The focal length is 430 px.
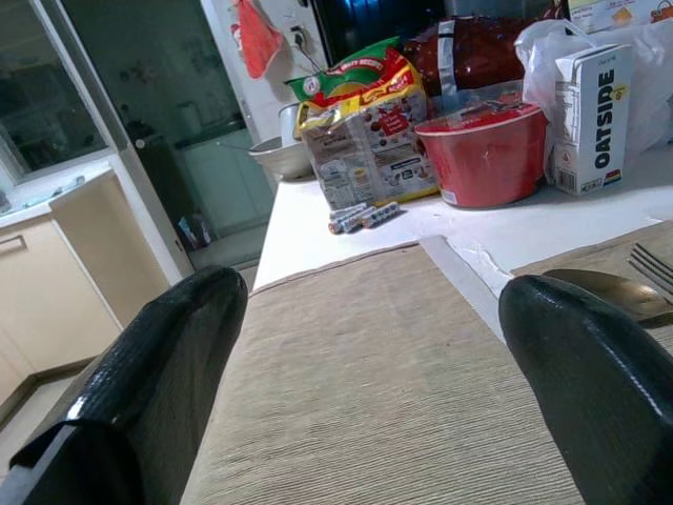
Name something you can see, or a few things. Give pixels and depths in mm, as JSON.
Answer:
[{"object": "fork", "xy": [652, 263], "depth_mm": 267}]

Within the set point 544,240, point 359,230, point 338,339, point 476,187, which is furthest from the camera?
point 359,230

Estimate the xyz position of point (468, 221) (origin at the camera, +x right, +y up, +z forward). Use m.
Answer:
(0.121, 0.028, 0.406)

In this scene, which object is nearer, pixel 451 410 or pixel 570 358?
pixel 570 358

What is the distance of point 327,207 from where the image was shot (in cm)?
55.9

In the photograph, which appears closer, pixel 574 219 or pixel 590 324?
pixel 590 324

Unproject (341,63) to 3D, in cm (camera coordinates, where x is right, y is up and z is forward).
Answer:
(-0.2, 24.6, 55.3)

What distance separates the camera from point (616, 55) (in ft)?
1.085

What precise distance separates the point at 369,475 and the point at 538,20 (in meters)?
0.477

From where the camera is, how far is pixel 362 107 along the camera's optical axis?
0.464 metres

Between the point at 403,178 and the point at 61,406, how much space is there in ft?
1.489

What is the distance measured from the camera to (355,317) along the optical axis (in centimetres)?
31.2

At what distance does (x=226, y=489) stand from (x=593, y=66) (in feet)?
1.273

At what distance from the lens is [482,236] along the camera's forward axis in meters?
0.372

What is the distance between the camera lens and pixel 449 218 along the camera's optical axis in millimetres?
426

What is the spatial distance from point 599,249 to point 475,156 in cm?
14.0

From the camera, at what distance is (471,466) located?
0.182 meters

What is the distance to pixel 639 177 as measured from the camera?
1.253 ft
